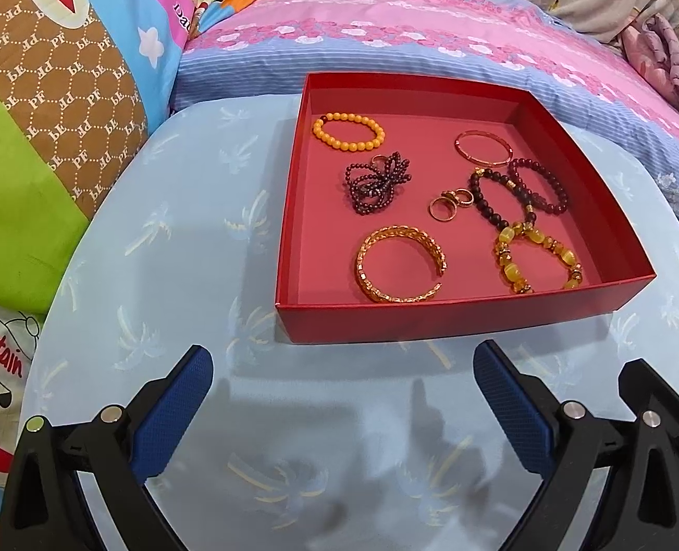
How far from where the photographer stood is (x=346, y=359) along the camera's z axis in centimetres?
17.3

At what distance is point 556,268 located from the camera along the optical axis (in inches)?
7.77

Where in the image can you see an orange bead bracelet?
[349, 133]

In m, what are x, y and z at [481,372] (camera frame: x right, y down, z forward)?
(0.049, 0.035, 0.101)

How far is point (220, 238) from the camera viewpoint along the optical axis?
21.7cm

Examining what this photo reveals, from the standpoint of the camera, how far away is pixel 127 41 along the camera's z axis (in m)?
0.220

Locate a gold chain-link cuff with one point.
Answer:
[400,271]

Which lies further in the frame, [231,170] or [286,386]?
[231,170]

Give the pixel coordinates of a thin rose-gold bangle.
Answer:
[483,148]

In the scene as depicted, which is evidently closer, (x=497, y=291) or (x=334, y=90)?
(x=497, y=291)

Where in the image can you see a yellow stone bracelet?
(538, 257)

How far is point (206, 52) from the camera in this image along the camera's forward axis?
34.0 centimetres

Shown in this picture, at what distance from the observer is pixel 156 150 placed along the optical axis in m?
0.281

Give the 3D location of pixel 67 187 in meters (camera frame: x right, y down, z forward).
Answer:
(-0.245, -0.073, 0.203)

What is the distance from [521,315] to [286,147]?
0.767ft

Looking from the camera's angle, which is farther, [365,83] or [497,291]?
[365,83]

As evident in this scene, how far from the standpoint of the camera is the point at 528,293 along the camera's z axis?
0.438 ft

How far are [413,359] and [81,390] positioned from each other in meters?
0.217

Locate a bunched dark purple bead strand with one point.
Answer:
(378, 182)

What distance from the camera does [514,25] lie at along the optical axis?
0.503 metres

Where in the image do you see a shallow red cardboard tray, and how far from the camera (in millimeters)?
(465, 316), 149 millimeters

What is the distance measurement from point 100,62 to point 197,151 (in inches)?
6.07

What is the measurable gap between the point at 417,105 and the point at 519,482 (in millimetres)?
328
